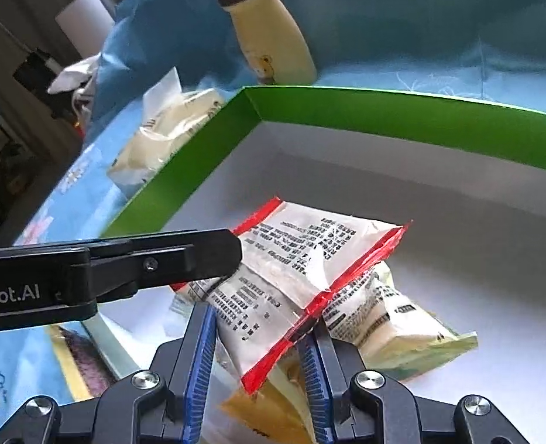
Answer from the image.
**Estimate how far the spot at pixel (237, 434) lies from the packet at (305, 252) in the physical scene. (Unit: inches) Return JSON.**
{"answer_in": 4.6}

**What's the depth of the packet at (305, 252) in this frame, in inches? Return JSON.**
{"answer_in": 4.7}

**how far is the spot at pixel (197, 385) from the spot at pixel (64, 13) in real life
(Unit: inches) Return JSON.**
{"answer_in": 48.9}

**depth from camera for the spot at pixel (237, 434)
(Unit: inches) Return JSON.**
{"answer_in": 6.6}

**How far apart, point to point, are the spot at pixel (109, 422) and the spot at pixel (378, 427), in inches? Return JSON.**
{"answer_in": 2.2}

**Is the spot at pixel (325, 153) set back farther from the camera than the spot at pixel (64, 13)? Return JSON.**
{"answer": false}

**Is the spot at pixel (315, 71) nearer to the camera than the spot at pixel (109, 422), or the other way round? Return JSON.**
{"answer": "spot at pixel (109, 422)"}

**How much distance separates the camera from the spot at pixel (197, 385), in inches? Return JSON.**
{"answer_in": 3.2}

